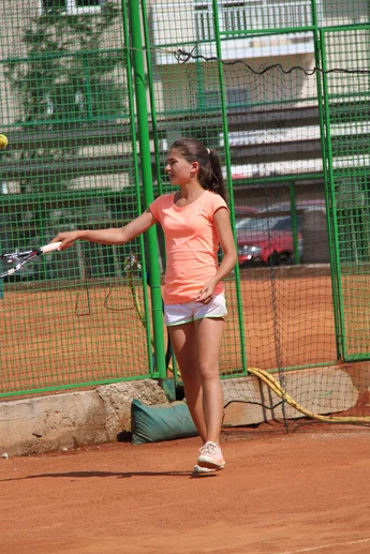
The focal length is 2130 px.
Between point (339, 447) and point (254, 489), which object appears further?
point (339, 447)

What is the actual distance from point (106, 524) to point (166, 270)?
2.81m

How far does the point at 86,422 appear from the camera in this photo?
17.7 meters

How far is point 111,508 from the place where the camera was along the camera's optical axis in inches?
524

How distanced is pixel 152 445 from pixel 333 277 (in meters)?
3.17

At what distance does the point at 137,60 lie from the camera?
18467 millimetres

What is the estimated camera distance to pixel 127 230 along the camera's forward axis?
1513 centimetres

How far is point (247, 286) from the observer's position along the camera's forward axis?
1587 inches

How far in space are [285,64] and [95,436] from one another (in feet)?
150

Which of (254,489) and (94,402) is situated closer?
(254,489)

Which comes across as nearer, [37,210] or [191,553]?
[191,553]

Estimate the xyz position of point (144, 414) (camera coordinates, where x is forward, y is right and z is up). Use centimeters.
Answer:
(1745, -33, -113)

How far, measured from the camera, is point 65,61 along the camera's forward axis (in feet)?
64.7

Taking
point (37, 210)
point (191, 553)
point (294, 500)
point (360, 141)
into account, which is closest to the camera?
point (191, 553)

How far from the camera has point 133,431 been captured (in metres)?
17.7

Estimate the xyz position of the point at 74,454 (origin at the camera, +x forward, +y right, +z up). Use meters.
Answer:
(17.41, -0.90, -1.46)

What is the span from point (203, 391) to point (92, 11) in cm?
621

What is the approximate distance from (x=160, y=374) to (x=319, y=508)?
20.4ft

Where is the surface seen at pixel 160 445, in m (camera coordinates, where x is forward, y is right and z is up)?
(17.47, -0.20, -1.38)

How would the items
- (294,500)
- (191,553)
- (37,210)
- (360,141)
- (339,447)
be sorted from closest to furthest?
(191,553)
(294,500)
(339,447)
(37,210)
(360,141)

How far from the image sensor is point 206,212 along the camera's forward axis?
1461 cm

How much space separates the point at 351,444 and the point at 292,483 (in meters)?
2.67

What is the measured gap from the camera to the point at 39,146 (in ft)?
69.2
